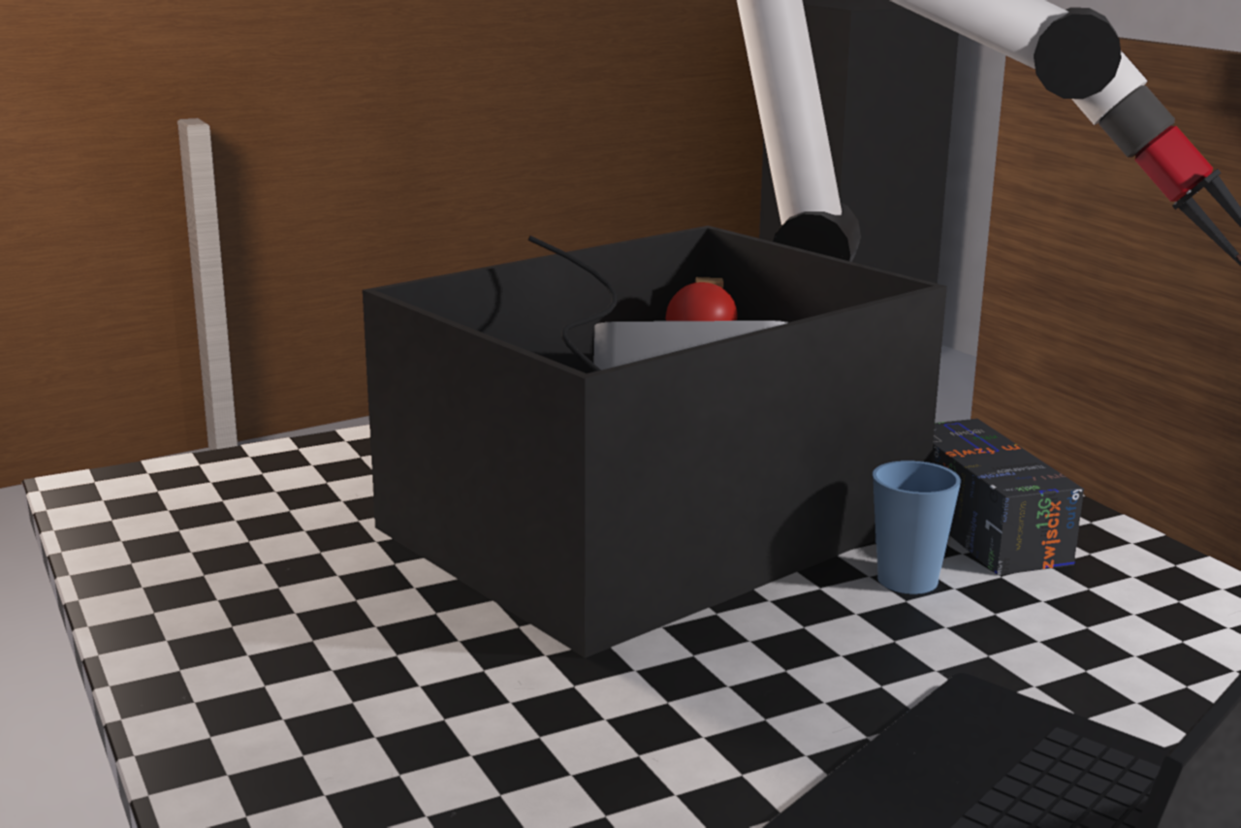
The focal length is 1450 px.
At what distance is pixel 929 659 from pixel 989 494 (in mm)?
193

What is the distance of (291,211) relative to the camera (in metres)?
3.695

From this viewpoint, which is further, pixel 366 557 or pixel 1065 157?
pixel 1065 157

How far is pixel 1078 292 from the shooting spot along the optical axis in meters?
1.753

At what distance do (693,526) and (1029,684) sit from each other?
0.894 ft

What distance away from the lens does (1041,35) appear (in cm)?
147.2

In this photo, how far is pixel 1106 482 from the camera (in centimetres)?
175.9

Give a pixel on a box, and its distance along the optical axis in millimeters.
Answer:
(1007, 500), 1197 millimeters

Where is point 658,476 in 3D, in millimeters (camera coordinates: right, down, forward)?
(29, 47, 1084)

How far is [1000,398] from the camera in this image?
6.261 feet

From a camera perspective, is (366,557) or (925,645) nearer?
(925,645)

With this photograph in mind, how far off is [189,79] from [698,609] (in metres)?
2.720

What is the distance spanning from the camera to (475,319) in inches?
51.20

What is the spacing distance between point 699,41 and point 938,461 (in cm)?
314.3

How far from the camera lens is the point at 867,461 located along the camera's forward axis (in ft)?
4.086

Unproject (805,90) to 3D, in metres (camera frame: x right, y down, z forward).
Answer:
(0.192, -0.337, 1.513)

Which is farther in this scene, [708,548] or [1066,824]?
[708,548]

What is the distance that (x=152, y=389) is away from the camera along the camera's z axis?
11.910 feet
